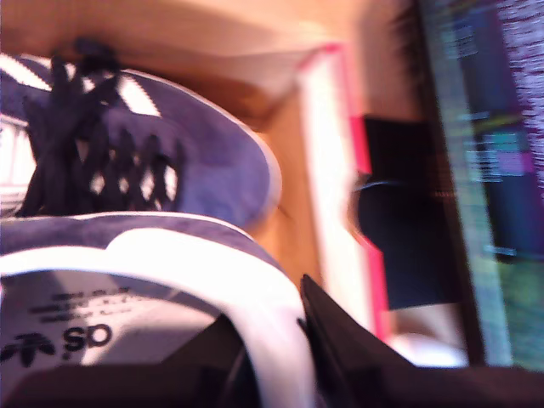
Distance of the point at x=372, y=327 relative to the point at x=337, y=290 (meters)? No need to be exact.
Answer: 0.03 meters.
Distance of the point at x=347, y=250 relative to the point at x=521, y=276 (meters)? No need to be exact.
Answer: 0.10 meters.
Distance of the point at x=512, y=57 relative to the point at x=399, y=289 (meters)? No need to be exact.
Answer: 0.21 meters.
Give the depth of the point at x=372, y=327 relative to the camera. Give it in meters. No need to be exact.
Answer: 0.20 meters.
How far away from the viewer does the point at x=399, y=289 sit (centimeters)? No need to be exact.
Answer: 35 centimeters.
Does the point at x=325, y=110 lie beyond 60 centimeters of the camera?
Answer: No.
